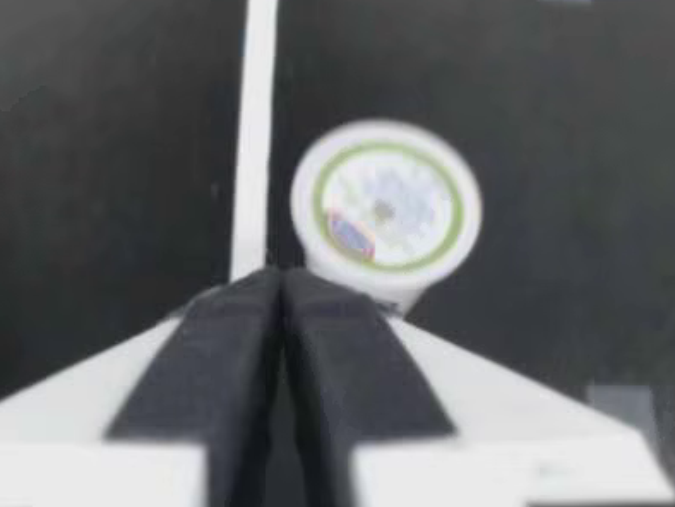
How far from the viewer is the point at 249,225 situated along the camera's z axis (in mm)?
315

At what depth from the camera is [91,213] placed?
31.1 centimetres

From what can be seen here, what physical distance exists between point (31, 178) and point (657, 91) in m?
0.20

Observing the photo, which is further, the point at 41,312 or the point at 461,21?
the point at 461,21

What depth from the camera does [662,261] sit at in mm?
323

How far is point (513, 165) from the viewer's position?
0.33 metres

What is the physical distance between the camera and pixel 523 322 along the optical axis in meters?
0.31

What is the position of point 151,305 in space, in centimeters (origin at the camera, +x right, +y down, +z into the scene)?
(-5.1, 1.4, 29.9)

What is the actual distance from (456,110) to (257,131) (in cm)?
6.3

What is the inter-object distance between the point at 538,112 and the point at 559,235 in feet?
0.14

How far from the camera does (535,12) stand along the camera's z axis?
0.36 meters

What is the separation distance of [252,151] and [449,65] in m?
0.07

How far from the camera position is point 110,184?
1.038ft

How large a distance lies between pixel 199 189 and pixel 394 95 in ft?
0.23

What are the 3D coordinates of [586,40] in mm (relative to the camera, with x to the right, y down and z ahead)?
(82, -70, 361)

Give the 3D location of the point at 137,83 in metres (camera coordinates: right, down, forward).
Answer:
(-0.061, -0.053, 0.334)

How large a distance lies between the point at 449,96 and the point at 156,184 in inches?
3.78

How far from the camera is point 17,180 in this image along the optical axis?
31.4 centimetres

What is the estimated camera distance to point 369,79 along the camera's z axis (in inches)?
13.54
